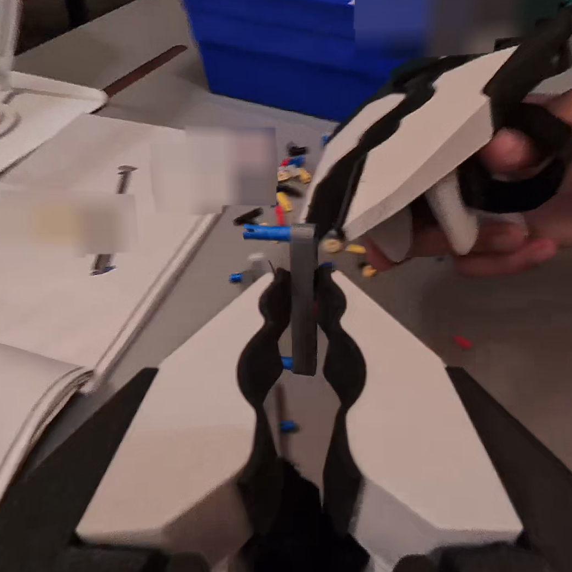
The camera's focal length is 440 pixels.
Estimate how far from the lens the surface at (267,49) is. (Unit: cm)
43.1 cm.
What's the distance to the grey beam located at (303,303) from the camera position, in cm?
14.2 cm.
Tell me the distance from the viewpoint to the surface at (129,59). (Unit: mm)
569 mm.
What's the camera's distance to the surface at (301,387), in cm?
24.4 cm.
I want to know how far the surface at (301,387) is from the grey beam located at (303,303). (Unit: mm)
114 mm.
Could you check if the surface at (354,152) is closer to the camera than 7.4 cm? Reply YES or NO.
NO.
